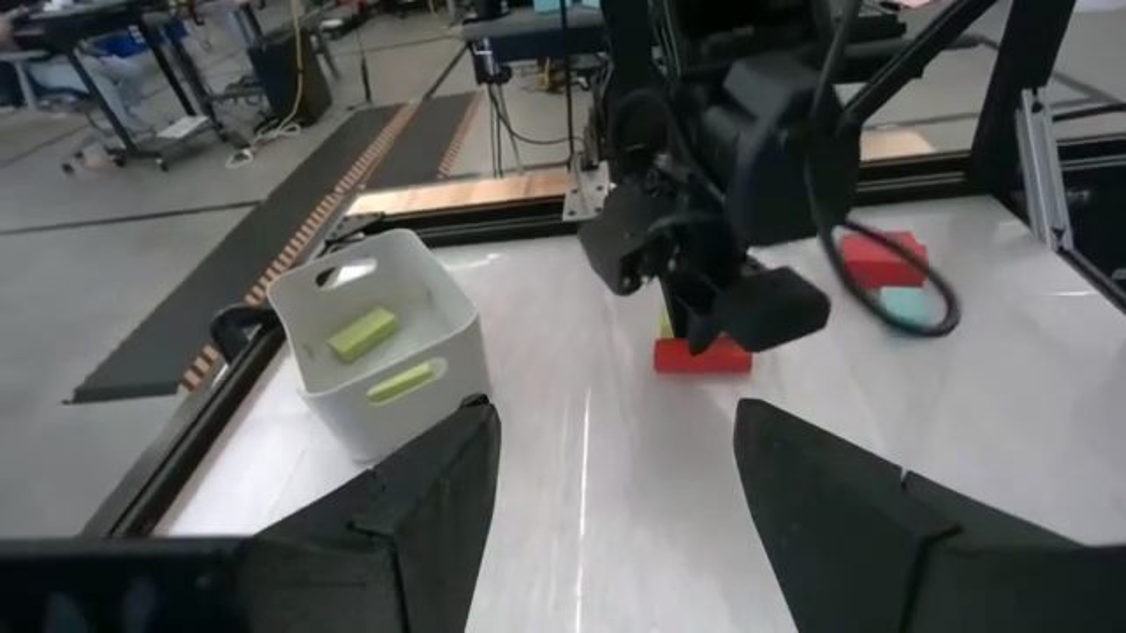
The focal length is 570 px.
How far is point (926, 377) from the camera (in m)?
0.405
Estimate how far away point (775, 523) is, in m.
0.090
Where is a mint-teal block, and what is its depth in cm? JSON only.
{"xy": [905, 299], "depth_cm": 45.3}
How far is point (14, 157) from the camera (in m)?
4.803
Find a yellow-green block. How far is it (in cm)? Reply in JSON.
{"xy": [354, 341], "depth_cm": 52.0}
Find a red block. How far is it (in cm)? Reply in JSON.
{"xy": [725, 359], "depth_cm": 43.6}
